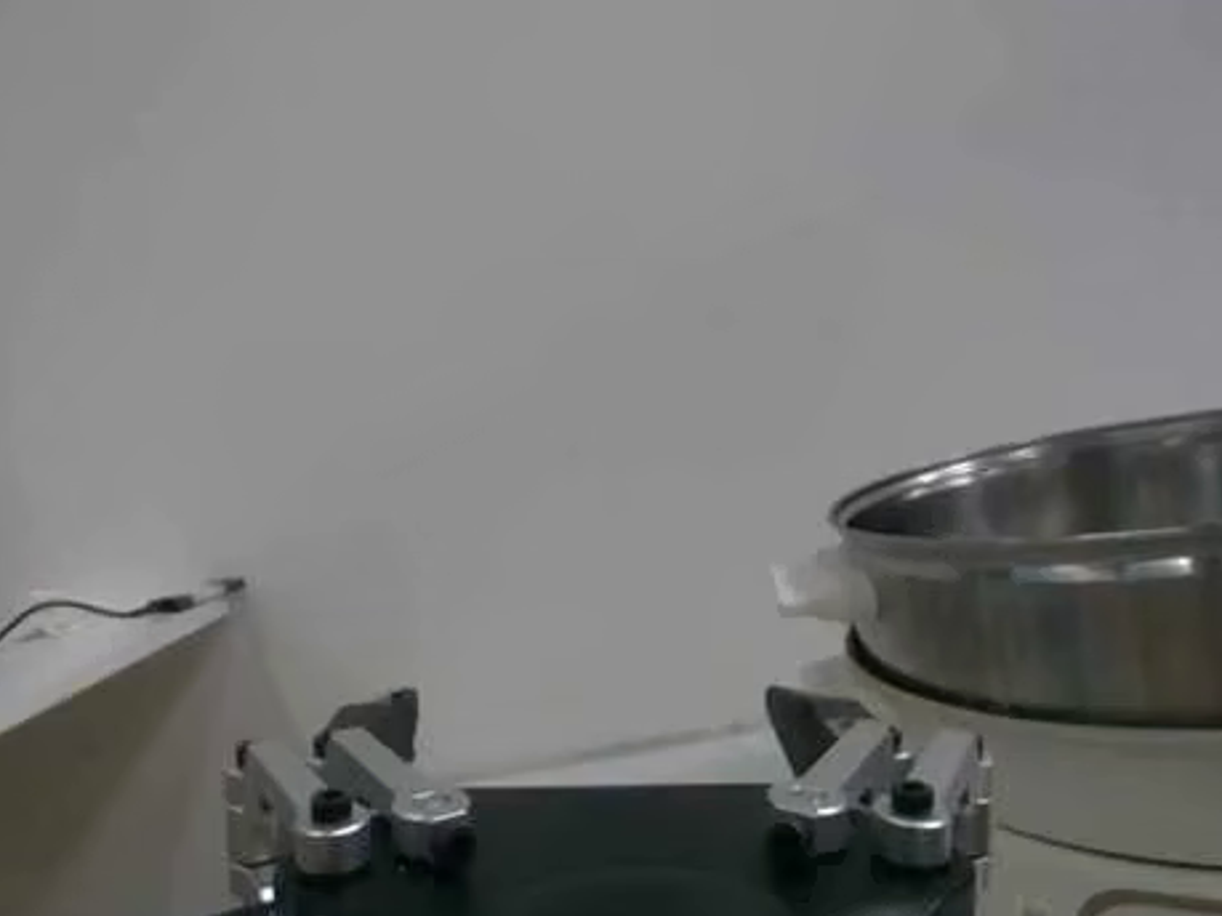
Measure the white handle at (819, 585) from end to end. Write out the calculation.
True size ≈ 4.7 cm
Opposite edges: (776, 585), (871, 585)
Size in the image = 871 − 776 = 95 px
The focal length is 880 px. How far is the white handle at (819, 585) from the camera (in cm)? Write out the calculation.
Distance from the camera = focal length × true size / size in the image = 880 × 4.7 / 95 = 43.5 cm
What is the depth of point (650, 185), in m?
0.719
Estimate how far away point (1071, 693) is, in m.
0.326
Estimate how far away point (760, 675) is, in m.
0.755
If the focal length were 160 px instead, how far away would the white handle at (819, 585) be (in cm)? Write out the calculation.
Distance from the camera = focal length × true size / size in the image = 160 × 4.7 / 95 = 7.9 cm
